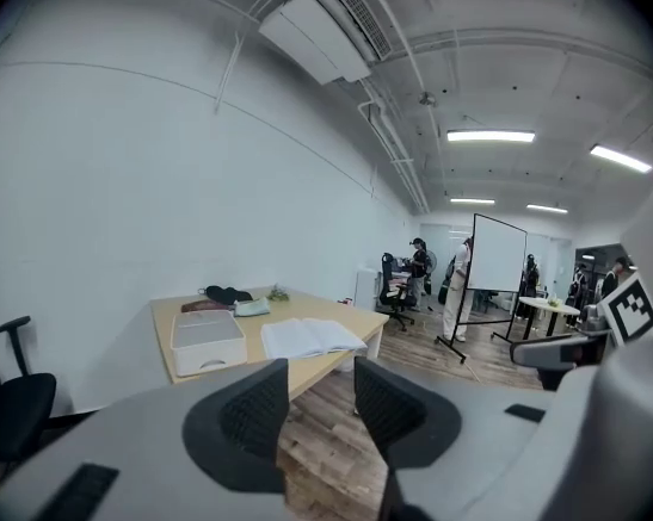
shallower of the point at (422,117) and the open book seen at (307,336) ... open book seen at (307,336)
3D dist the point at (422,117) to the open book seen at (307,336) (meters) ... 4.03
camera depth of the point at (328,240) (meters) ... 2.15
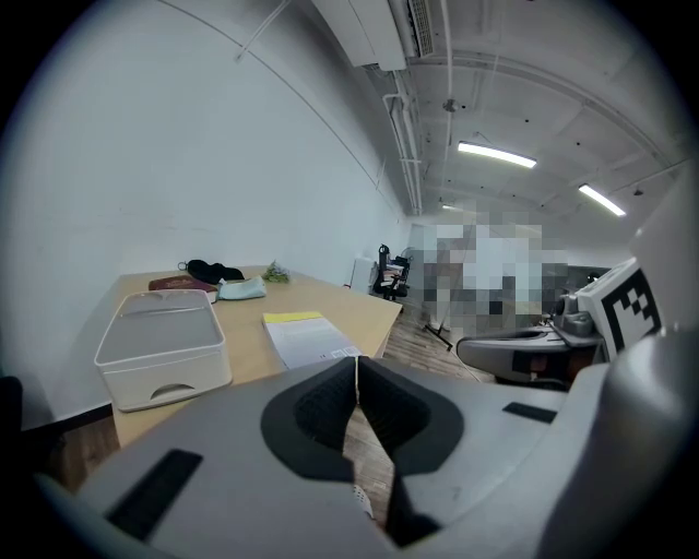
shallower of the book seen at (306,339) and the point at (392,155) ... book seen at (306,339)
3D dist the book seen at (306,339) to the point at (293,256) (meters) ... 1.18
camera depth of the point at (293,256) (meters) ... 1.42
